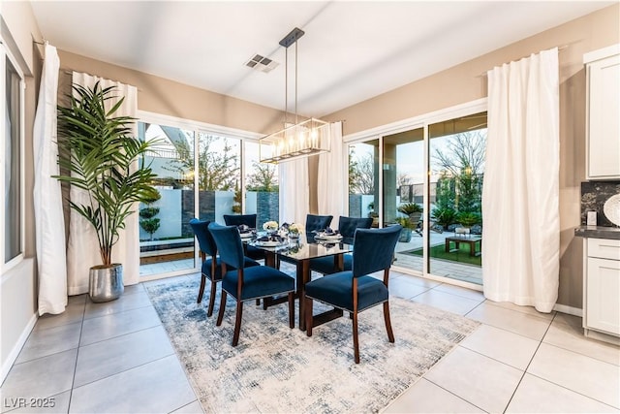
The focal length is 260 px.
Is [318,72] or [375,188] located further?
[375,188]

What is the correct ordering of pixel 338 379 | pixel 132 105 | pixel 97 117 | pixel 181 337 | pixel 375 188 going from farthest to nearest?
pixel 375 188 → pixel 132 105 → pixel 97 117 → pixel 181 337 → pixel 338 379

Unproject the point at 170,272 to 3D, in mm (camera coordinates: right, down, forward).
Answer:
(-2152, 1012, 4051)

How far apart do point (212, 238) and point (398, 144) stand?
3.31 m

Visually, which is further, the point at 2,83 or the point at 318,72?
the point at 318,72

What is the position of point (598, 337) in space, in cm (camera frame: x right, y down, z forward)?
(240, 109, 219)

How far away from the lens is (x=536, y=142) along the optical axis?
2.78 meters

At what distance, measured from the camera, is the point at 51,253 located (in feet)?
8.79

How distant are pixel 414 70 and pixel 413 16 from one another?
1151mm

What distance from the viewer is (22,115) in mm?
2605

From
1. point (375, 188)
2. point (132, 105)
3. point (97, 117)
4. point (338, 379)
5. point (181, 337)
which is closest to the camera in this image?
point (338, 379)

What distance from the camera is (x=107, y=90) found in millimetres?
3193

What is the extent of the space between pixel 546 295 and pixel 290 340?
2.65 meters

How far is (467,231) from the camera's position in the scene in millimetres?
3639

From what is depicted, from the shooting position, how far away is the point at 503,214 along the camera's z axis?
3029mm

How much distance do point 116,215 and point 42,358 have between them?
1567 mm

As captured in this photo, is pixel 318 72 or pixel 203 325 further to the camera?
pixel 318 72

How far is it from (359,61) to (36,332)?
14.6 ft

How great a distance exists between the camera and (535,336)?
89.6 inches

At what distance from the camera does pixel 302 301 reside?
246 centimetres

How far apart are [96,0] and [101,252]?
2.63 m

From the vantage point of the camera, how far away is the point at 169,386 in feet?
5.50

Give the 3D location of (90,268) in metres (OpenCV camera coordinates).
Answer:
(-2.61, 0.73, 3.14)
